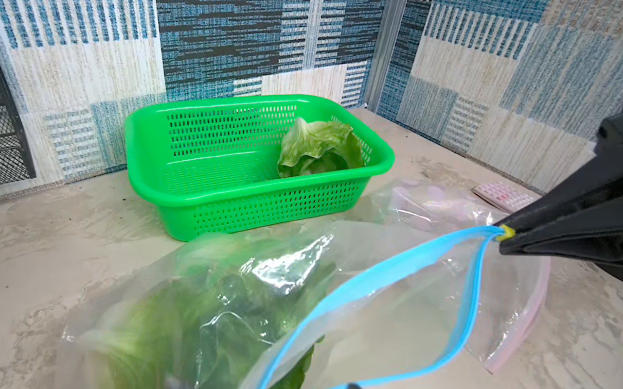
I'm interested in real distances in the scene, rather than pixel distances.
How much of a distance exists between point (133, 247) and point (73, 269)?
7.1 cm

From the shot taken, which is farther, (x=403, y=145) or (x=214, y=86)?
(x=403, y=145)

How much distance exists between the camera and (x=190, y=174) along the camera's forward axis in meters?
0.54

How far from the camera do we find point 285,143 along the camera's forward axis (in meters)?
0.55

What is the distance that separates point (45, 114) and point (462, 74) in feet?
2.63

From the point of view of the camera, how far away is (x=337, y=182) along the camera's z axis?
464 mm

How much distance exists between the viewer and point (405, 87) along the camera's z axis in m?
0.88

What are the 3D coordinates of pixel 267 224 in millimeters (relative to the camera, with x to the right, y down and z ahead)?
(-67, 41, 466)

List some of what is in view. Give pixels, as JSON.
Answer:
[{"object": "blue zip strip", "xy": [329, 304]}, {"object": "cabbages", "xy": [163, 334]}]

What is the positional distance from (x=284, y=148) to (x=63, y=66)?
342mm

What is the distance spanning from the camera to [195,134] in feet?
1.84

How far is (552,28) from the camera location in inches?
25.63

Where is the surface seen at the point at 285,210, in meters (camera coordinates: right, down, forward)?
(-0.040, 0.021, 0.457)

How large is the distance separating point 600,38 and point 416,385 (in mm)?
612

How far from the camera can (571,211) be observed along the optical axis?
9.20 inches

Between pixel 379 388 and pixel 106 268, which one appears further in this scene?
pixel 106 268

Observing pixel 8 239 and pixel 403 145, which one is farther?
pixel 403 145

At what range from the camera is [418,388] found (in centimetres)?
32.7
